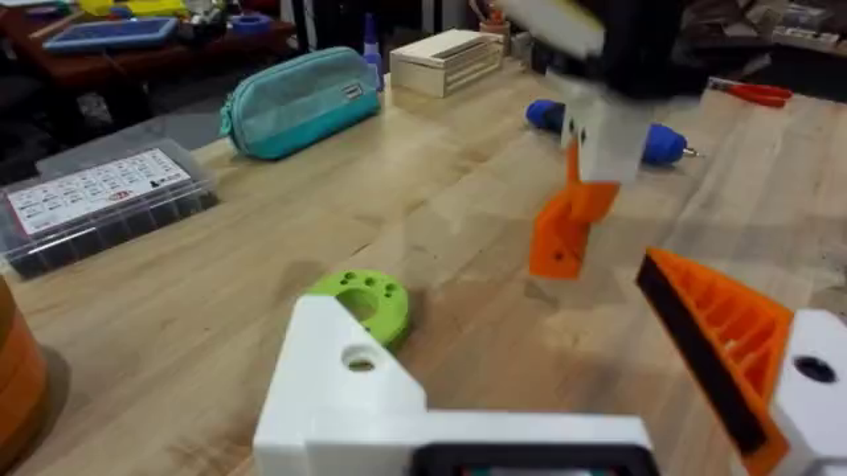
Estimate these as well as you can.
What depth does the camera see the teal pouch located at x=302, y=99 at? 63.0 cm
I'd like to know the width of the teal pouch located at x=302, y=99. 10.5 cm
